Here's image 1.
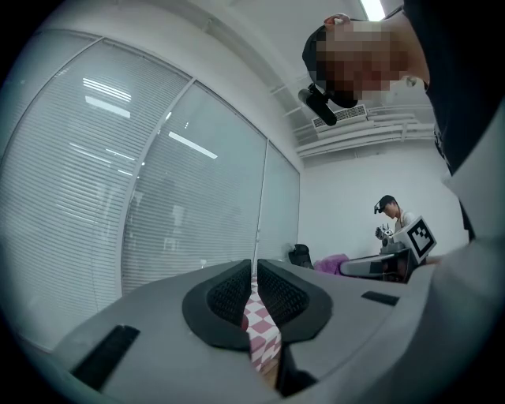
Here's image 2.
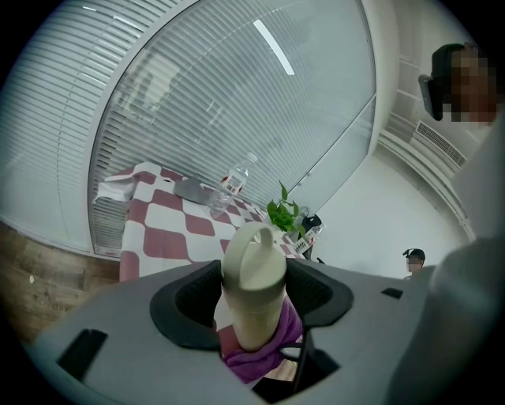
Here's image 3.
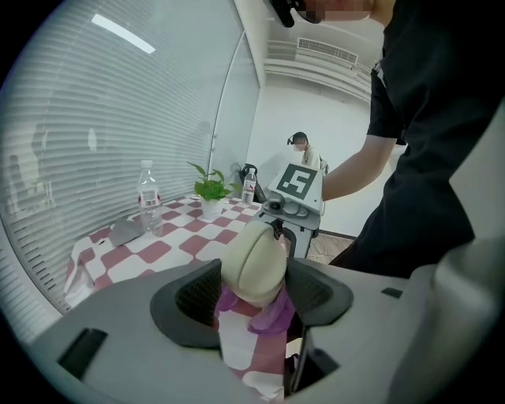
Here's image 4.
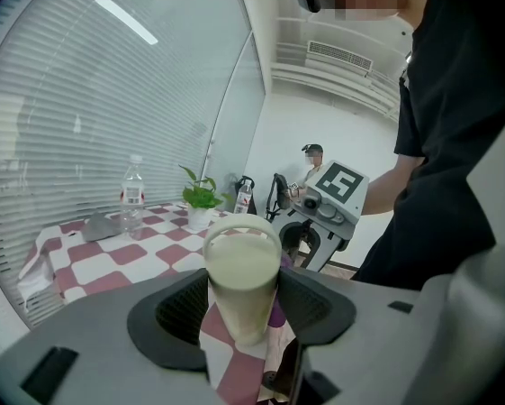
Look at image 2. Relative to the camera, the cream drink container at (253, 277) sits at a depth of 7.8 centimetres.
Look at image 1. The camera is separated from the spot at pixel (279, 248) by 151.8 centimetres.
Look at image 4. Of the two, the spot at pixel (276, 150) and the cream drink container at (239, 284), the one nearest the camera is the cream drink container at (239, 284).
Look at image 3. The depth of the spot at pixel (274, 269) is 10.4 centimetres.
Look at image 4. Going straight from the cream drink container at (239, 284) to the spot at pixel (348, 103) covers 307.9 centimetres.
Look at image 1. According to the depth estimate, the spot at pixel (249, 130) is 126.6 centimetres from the camera.
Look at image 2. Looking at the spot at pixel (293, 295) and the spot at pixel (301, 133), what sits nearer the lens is the spot at pixel (293, 295).
